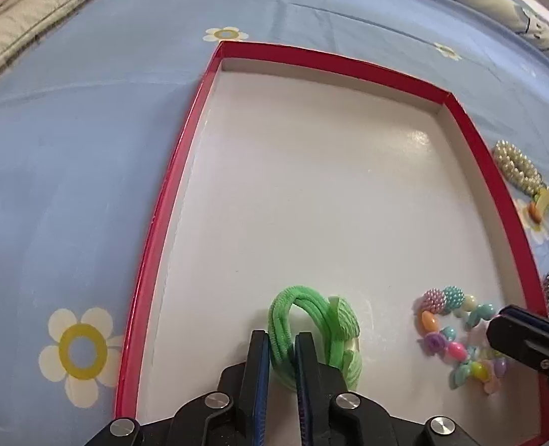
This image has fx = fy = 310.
For pixel (x=310, y=27) and pixel (x=235, y=326), which is farther from the camera?
Answer: Pixel (x=310, y=27)
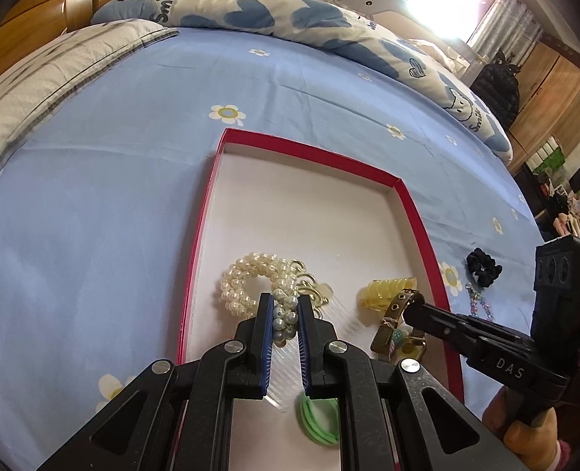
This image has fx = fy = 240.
For pixel (x=373, y=314) and pixel (x=292, y=439), which is farther from the camera?
Answer: Pixel (x=373, y=314)
